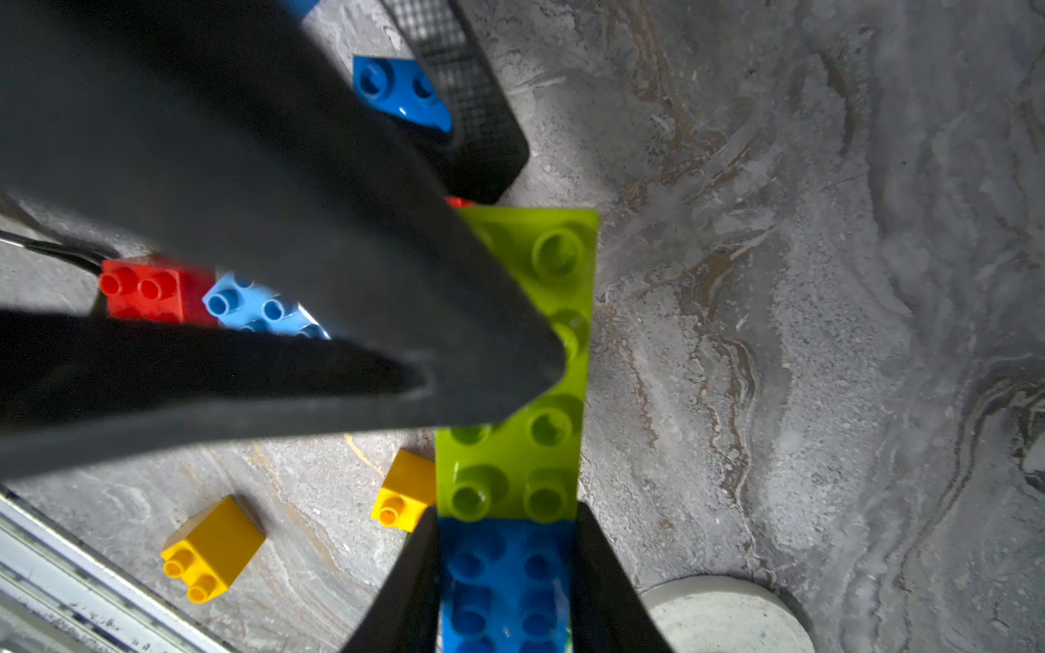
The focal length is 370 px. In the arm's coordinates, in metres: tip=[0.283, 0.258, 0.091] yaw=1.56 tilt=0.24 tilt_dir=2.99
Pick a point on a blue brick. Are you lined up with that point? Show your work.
Blue brick: pixel (504, 588)
Spot straight below the gripper: (508, 528)
Error right in the image ≈ -0.001 m
Error up in the image ≈ -0.004 m
Image right, in the arm's axes = (cos(yaw), sin(yaw)) = (cos(1.56), sin(1.56)) = (0.011, 1.000)
Image up, in the arm's axes = (-sin(yaw), cos(yaw)) = (-1.000, 0.011)
Move = error right × image right + error up × image up = -0.001 × (0.011, 1.000) + (-0.004) × (-1.000, 0.011) = (0.004, -0.001) m
New position = tip + move = (0.283, 0.258) + (0.004, -0.001) = (0.287, 0.257) m
Length of the move = √(0.004² + (-0.001)²) = 0.004 m
Lined up (within 0.02 m)? 0.004 < 0.02, so yes
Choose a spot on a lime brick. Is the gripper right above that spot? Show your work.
Lime brick: pixel (557, 254)
Spot straight below the gripper: (508, 528)
Error right in the image ≈ 0.008 m
Error up in the image ≈ 0.067 m
Image right, in the arm's axes = (cos(yaw), sin(yaw)) = (cos(1.56), sin(1.56)) = (0.011, 1.000)
Image up, in the arm's axes = (-sin(yaw), cos(yaw)) = (-1.000, 0.011)
Move = error right × image right + error up × image up = 0.008 × (0.011, 1.000) + 0.067 × (-1.000, 0.011) = (-0.067, 0.009) m
New position = tip + move = (0.283, 0.258) + (-0.067, 0.009) = (0.216, 0.267) m
Length of the move = √((-0.067)² + 0.009²) = 0.068 m
Lined up (within 0.02 m)? 0.068 ≥ 0.02, so no
